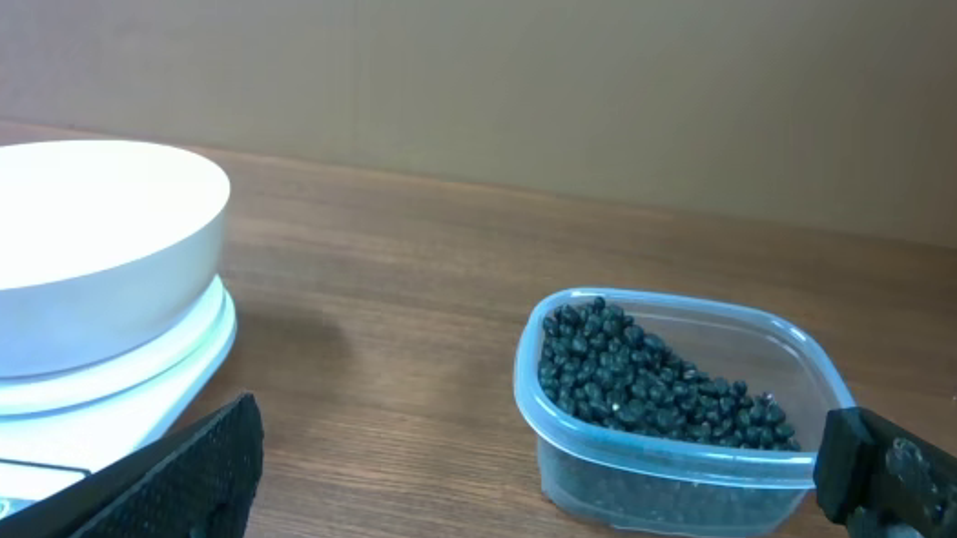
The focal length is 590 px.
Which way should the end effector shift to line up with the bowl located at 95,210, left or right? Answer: left
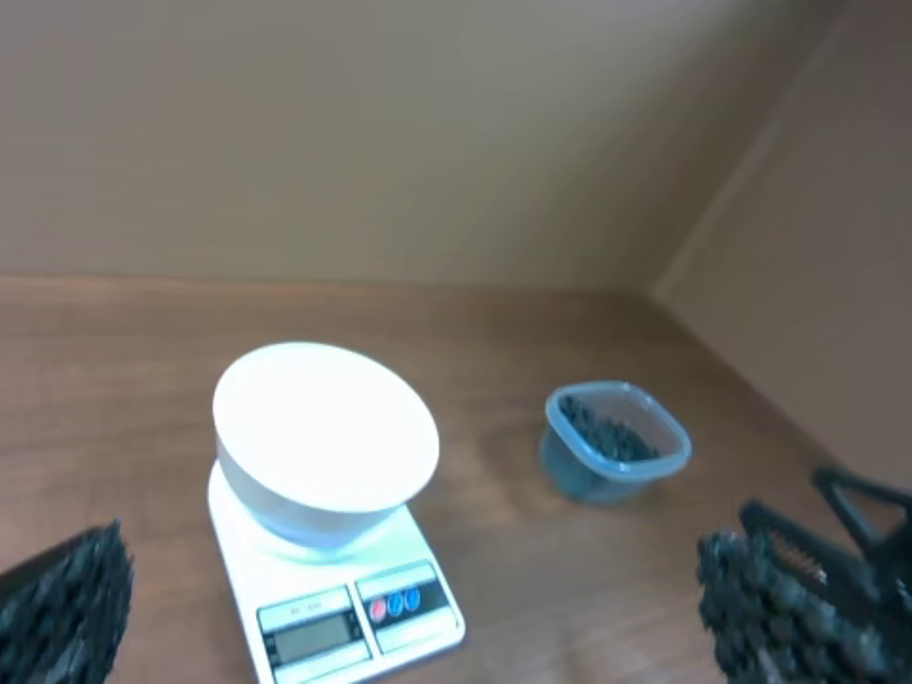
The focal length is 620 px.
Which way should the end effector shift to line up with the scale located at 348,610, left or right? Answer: left
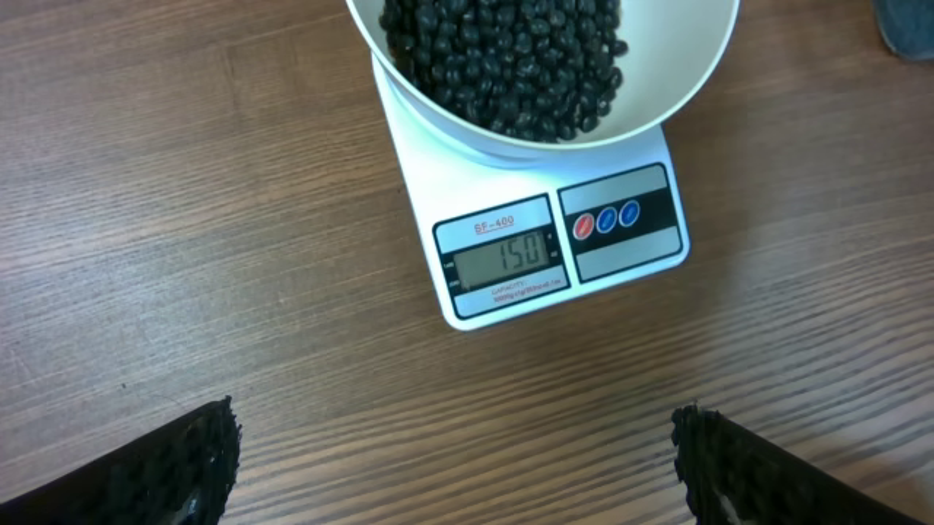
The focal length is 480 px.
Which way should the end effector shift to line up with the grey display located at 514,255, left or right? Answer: right
